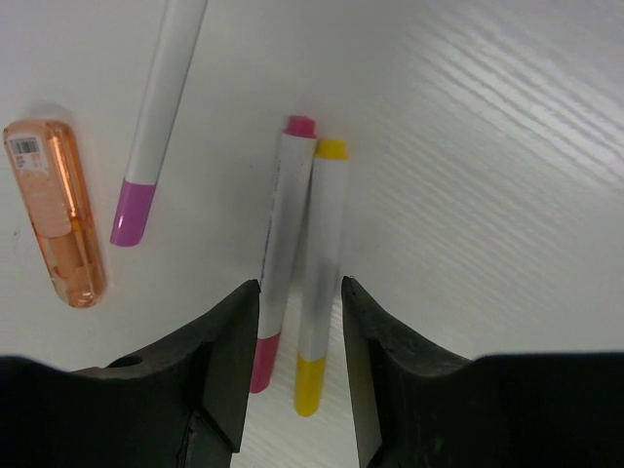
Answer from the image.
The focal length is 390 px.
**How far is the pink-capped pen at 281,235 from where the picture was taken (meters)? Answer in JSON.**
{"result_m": 0.156}

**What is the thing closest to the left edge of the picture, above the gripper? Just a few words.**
A see-through orange bottle

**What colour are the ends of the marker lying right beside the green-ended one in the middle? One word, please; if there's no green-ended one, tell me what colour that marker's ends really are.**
Yellow

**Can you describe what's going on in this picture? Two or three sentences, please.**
Several white markers with coloured ends and a see-through orange container lie on a pale surface. Two of the markers sit side by side near the middle, just ahead of a pair of black gripper fingers. The fingers reach in from the bottom of the picture.

